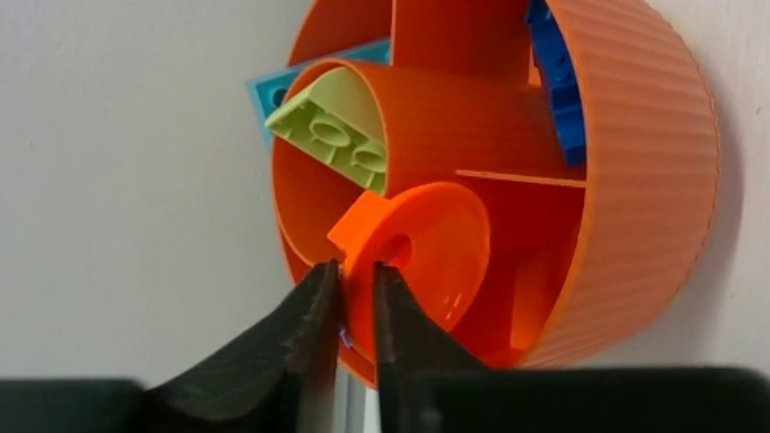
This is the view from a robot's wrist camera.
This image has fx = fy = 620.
1. Suppose someone pokes the orange dish seen at column 636, row 142 so it slides left in the picture; does it go away from the centre or toward the centre of the frame?
toward the centre
2. Should a centred tool travel towards or away from the right side of the frame to grab the orange dish seen at column 636, row 142?
towards
